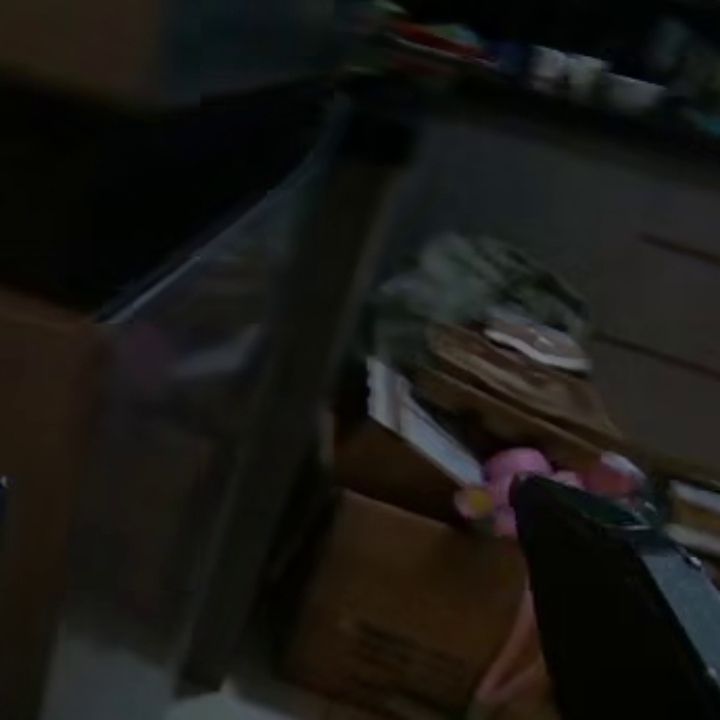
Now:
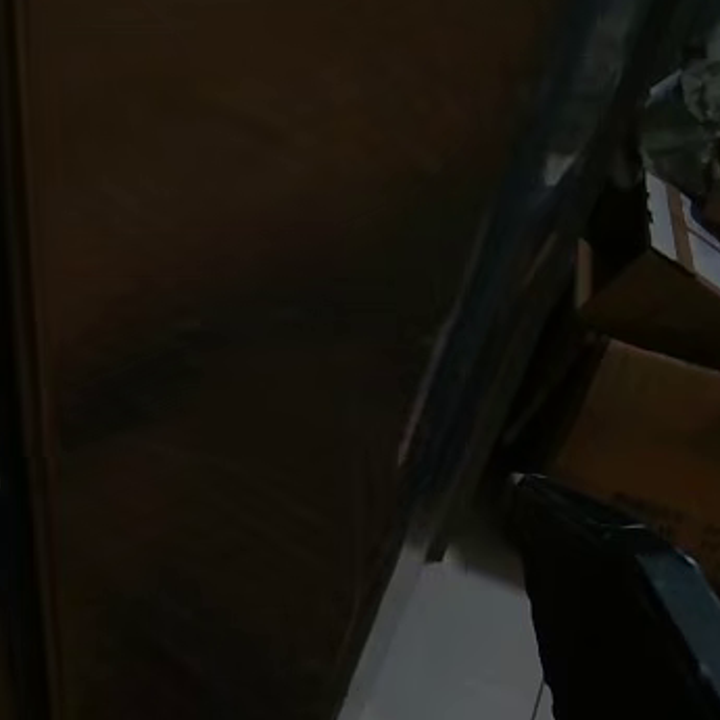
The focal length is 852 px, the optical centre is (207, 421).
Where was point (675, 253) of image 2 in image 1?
[389, 422]
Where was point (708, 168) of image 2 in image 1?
[413, 355]
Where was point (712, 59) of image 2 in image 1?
[423, 268]
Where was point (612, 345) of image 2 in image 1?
[347, 495]
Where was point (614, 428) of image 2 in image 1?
[353, 566]
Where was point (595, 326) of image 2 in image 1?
[339, 482]
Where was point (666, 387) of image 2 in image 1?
[391, 530]
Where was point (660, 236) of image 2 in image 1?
[377, 408]
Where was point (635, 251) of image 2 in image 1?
[361, 419]
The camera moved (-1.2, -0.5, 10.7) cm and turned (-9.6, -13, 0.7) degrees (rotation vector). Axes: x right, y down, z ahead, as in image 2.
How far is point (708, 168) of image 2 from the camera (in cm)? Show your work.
Match in image 1: (413, 355)
Lens distortion: small
With the camera's turn undone = (413, 355) rotated by (9.6, 13, -0.7) degrees = (642, 191)
Disparity in x = 642 - 708 = -66 px
Pixels from centre = 642 - 207 = 435 px
Depth = (focal length * move right - pixels from centre * move ahead) / disparity = (852 * (-1.2) - 435 * 10.7) / (-66) = (-1022.4 - 4654.5) / (-66) = -5676.9 / (-66) = 86.0 cm
